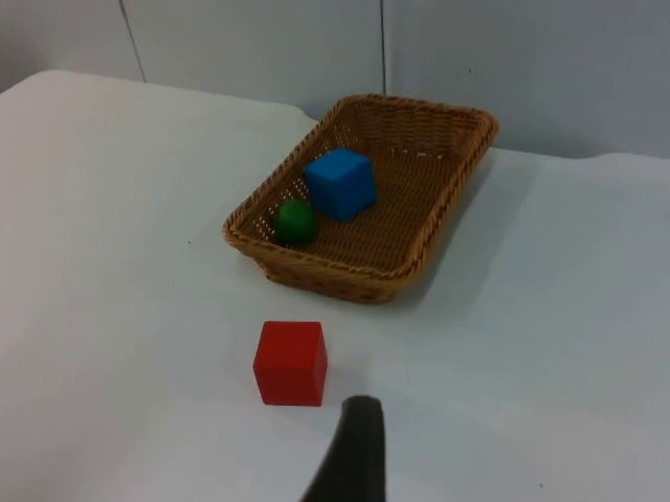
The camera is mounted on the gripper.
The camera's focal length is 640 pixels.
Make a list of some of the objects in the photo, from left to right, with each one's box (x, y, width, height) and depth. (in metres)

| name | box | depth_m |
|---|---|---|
| brown wicker basket | [223, 95, 275, 208] | 0.743 |
| red cube | [253, 321, 75, 85] | 0.474 |
| green ball | [274, 200, 44, 46] | 0.610 |
| blue cube | [305, 150, 72, 71] | 0.630 |

